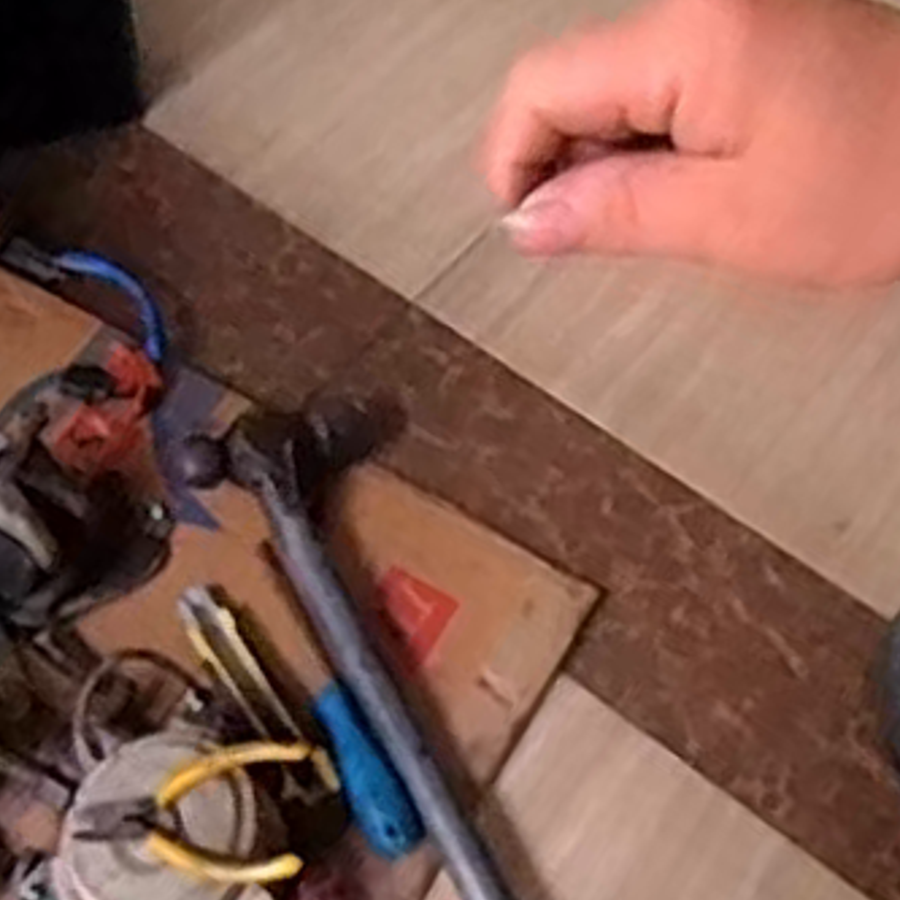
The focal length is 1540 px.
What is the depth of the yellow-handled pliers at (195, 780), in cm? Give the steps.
Edge pixels: (70, 836), (292, 852)
Physical size across the line of sight ≈ 10.3 cm
Size in the image = sqrt((292 - 70)^2 + (852 - 836)^2) = 223 px
Distance = focal length * physical size / size in the image = 1540 * 10.3 / 223 = 71.1 cm
